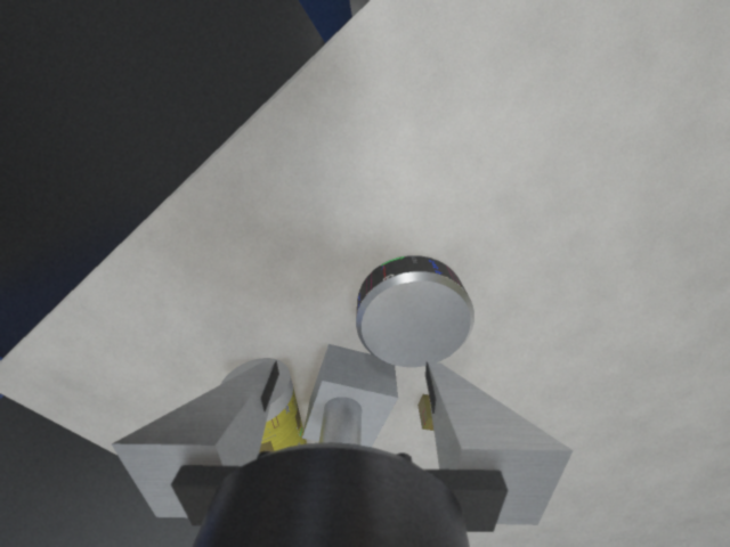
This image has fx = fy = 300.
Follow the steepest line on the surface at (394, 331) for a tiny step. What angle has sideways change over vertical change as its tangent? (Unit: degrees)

90 deg

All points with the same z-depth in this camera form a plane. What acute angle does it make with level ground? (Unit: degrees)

28 deg

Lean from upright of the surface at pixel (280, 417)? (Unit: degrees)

39 deg

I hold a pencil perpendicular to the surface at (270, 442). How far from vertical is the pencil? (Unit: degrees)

26 deg

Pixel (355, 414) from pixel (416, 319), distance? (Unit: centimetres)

8.9 cm

